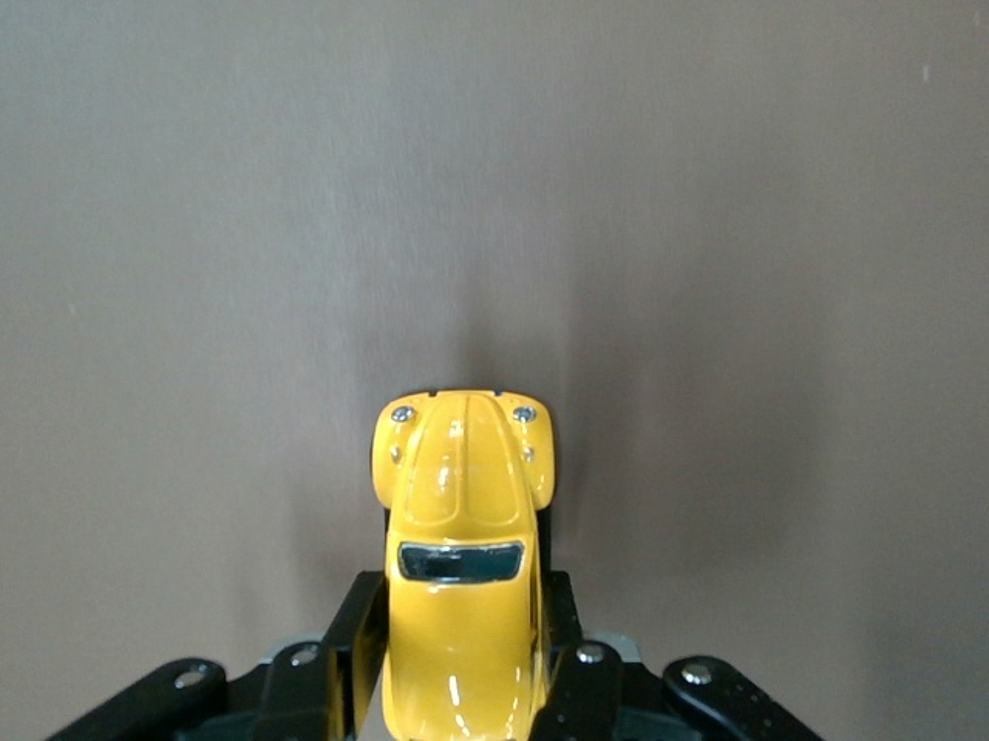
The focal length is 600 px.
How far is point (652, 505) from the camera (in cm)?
17.1
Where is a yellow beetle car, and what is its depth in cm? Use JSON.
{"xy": [461, 459], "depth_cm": 14.2}
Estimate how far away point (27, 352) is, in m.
0.166
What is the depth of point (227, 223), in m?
0.163
